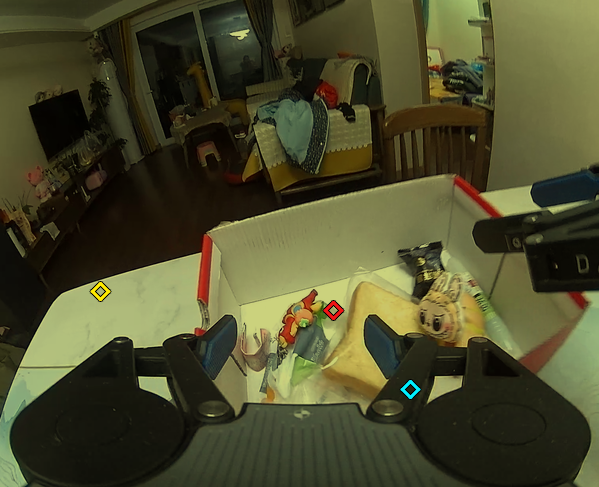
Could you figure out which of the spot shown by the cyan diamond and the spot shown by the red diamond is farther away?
The spot shown by the red diamond
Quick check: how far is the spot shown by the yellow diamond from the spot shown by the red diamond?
Roughly 15.6 inches
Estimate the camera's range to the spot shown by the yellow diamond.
Roughly 16.3 inches
